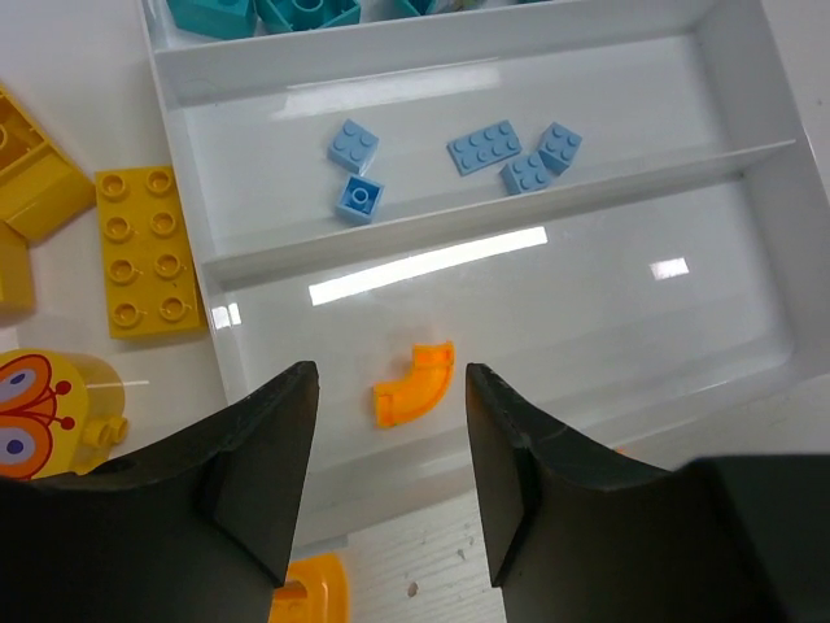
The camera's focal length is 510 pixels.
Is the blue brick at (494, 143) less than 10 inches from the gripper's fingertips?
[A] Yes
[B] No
A
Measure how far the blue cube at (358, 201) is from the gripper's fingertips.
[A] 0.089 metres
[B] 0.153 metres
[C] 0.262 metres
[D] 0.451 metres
A
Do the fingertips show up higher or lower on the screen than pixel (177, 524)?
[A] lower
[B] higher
B
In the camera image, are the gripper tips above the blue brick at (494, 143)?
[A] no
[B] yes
A
